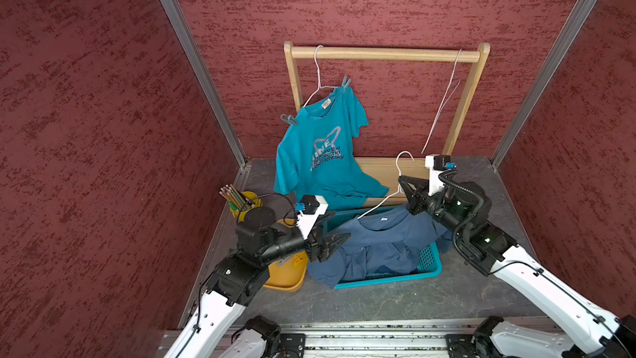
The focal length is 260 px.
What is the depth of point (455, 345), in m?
0.756
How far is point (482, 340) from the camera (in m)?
0.663
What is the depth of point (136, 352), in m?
0.676
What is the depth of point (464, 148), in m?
1.215
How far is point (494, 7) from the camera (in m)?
0.779
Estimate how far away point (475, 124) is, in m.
1.110
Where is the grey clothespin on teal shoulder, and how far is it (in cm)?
(290, 119), 71.1 cm
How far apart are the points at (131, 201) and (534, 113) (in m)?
1.323
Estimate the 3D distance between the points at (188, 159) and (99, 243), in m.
0.374
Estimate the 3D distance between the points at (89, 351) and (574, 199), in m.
1.306
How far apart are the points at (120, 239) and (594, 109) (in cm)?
129.0
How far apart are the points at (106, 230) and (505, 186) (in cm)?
137.7
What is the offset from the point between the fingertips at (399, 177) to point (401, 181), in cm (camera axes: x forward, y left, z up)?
-1.0, -0.4, -0.9
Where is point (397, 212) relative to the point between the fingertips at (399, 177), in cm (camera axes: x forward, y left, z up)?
4.1, -0.2, -9.4
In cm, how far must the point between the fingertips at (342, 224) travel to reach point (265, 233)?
19.8
